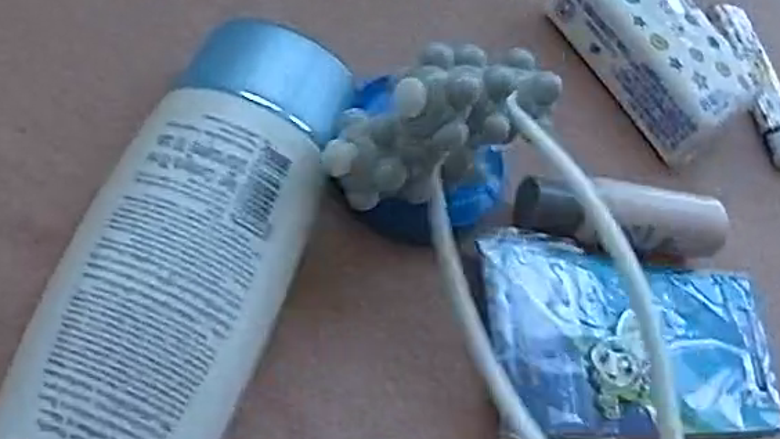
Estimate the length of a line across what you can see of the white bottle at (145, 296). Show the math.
Physical size ≈ 4.6 cm
Opposite edges: (63, 258), (260, 351)
Size in the image = √((260 − 63)² + (351 − 258)²) = 218 px
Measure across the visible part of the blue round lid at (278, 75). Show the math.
Physical size ≈ 4.0 cm
Opposite edges: (202, 44), (347, 103)
Size in the image = √((347 − 202)² + (103 − 44)²) = 157 px
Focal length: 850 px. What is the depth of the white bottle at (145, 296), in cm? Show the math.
Depth = focal length × physical size ÷ size in the image = 850 × 4.6 ÷ 218 = 17.9 cm
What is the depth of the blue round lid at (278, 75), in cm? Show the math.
Depth = focal length × physical size ÷ size in the image = 850 × 4.0 ÷ 157 = 21.7 cm
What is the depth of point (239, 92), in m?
0.20
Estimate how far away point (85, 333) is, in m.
0.16
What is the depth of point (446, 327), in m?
0.22
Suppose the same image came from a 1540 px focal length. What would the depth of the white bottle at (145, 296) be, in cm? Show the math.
Depth = focal length × physical size ÷ size in the image = 1540 × 4.6 ÷ 218 = 32.5 cm
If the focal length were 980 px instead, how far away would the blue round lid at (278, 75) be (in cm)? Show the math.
Depth = focal length × physical size ÷ size in the image = 980 × 4.0 ÷ 157 = 25.0 cm
